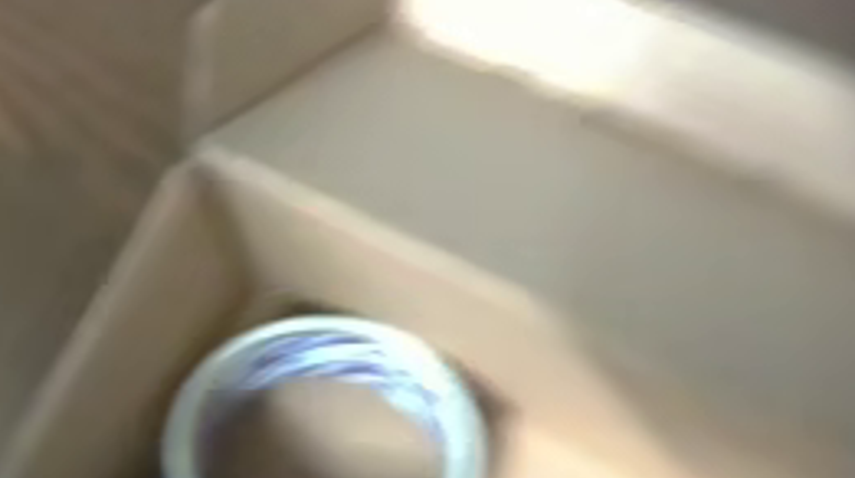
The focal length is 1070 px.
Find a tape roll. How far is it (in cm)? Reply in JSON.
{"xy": [306, 348], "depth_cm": 34.5}
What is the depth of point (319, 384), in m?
0.361
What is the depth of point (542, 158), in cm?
32.8
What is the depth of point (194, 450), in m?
0.319
